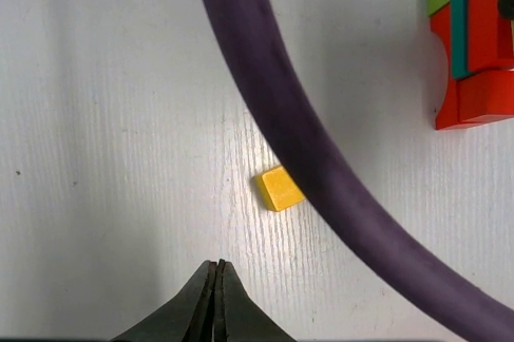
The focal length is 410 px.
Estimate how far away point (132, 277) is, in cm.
26.4
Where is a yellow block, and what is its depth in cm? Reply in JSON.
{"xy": [280, 192], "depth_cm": 24.6}
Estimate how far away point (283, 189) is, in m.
0.246
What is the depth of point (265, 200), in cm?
26.8
